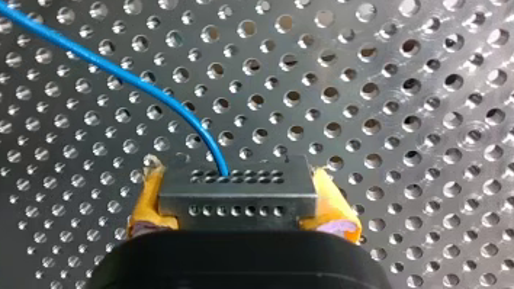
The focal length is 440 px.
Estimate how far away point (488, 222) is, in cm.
24.4
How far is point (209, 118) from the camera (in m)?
0.251
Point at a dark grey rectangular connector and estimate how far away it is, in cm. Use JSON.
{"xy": [260, 198], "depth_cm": 12.0}
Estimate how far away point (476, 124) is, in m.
0.227
